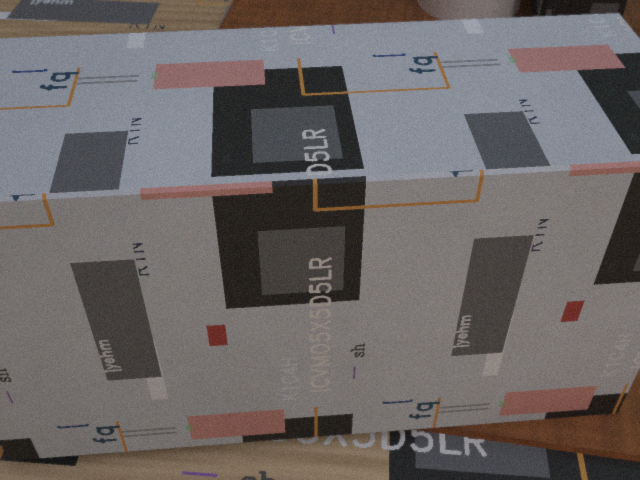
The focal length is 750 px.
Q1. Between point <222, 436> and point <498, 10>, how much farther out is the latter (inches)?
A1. 7 inches

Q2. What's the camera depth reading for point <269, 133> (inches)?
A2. 6 inches

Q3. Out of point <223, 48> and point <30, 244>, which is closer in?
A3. point <30, 244>

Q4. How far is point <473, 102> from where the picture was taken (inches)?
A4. 7 inches

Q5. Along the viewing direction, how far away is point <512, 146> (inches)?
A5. 6 inches

